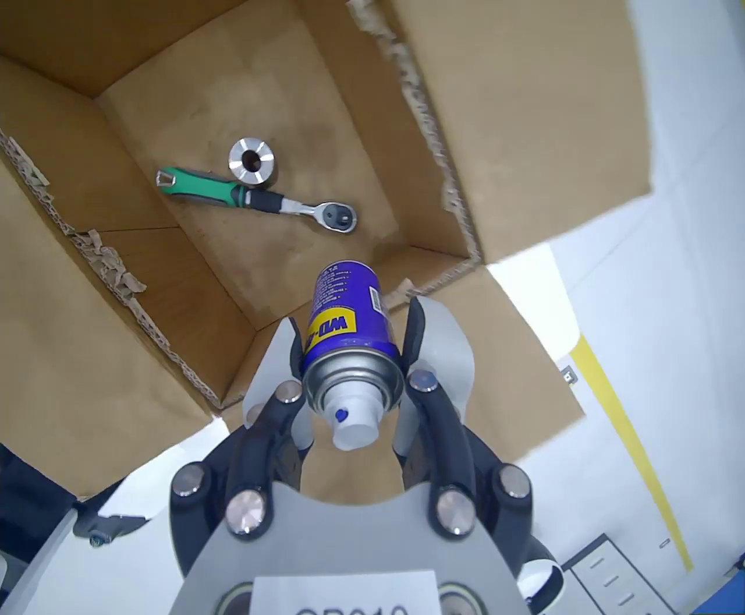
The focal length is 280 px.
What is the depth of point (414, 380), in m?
0.085
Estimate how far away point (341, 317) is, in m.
0.113
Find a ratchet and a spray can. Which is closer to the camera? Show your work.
Ratchet: at (202, 186), depth ≈ 27.8 cm
Spray can: at (353, 377), depth ≈ 9.7 cm
Depths: 9.7 < 27.8
Closer to the camera: spray can
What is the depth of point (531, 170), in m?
0.181
